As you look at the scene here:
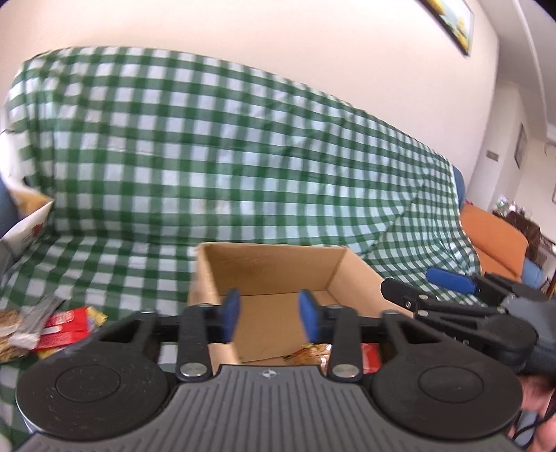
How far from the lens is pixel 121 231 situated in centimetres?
47.1

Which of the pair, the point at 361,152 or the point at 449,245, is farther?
the point at 449,245

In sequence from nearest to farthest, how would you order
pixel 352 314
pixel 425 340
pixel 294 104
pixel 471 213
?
pixel 425 340 → pixel 352 314 → pixel 294 104 → pixel 471 213

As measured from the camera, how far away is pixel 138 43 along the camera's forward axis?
1.574ft

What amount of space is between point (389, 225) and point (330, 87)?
1.644ft

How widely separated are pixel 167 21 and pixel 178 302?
0.702 metres

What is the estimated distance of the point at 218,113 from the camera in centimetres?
52.1

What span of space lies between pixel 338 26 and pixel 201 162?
2.289 ft

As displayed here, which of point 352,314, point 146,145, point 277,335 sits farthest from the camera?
point 146,145

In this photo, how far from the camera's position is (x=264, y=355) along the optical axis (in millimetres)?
328

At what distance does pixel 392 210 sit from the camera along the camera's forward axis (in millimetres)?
803

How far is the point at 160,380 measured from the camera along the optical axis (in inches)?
2.10

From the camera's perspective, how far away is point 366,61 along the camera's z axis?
2.524 ft

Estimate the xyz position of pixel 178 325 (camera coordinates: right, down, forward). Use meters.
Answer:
(-0.035, 0.035, 0.088)

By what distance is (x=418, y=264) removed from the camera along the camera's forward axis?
83.0 centimetres

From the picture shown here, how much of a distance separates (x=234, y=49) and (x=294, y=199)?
1.530 feet

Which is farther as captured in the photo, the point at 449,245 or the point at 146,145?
the point at 449,245

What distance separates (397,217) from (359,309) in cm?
49.3

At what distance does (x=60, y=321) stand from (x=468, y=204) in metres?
1.791

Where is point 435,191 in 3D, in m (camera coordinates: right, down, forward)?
(0.753, -0.186, 1.003)

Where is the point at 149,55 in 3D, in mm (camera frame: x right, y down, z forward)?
(-265, -386, 422)

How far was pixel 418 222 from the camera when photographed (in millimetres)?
929

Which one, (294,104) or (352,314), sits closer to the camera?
(352,314)
